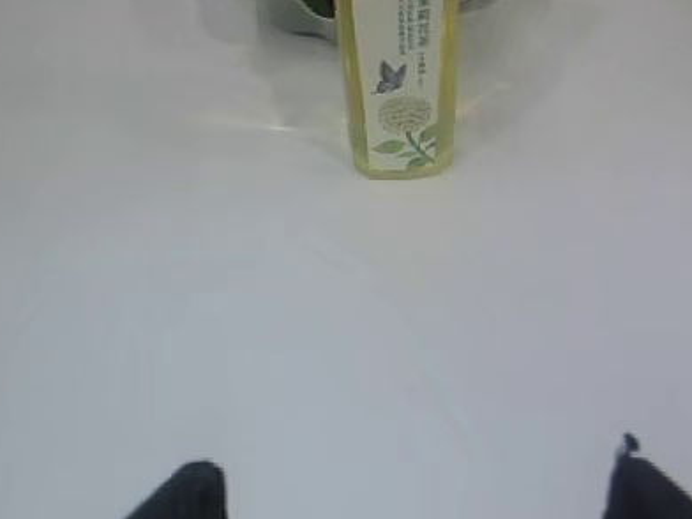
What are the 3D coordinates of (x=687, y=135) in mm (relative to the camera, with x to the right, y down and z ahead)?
(202, -74, 508)

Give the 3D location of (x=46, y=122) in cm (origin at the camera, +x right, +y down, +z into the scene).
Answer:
(-18.5, -8.4, 55.8)

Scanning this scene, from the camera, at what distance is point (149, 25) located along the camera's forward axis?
0.62m

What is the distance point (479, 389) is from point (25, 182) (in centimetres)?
29.5

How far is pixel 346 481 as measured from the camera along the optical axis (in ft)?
1.24

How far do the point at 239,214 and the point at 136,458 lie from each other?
154mm

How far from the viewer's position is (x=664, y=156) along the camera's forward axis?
1.631 feet

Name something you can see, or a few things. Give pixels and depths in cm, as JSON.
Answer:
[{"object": "bottle", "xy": [398, 41], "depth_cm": 43.3}]

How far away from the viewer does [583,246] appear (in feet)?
1.50

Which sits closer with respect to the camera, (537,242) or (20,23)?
(537,242)

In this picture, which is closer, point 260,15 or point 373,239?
point 373,239

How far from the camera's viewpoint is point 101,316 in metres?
0.45

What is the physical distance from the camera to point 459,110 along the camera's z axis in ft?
1.77

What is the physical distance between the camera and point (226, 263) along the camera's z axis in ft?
1.54

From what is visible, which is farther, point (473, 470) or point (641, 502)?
point (473, 470)

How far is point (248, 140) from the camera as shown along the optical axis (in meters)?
0.53

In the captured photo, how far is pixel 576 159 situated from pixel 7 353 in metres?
0.32
